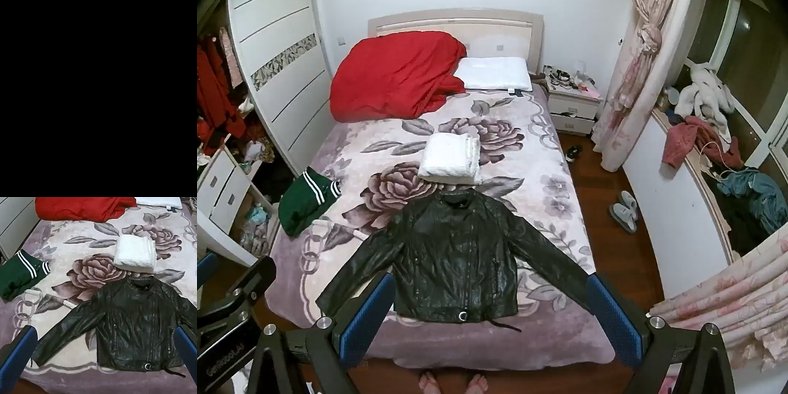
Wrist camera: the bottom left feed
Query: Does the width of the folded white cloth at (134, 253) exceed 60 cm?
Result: no
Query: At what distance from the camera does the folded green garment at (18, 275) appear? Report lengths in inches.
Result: 33.5 in
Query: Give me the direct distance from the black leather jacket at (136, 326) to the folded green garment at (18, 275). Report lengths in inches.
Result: 27.3 in
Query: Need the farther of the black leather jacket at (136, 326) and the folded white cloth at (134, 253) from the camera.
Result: the folded white cloth
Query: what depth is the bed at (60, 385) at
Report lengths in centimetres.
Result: 56.8 cm
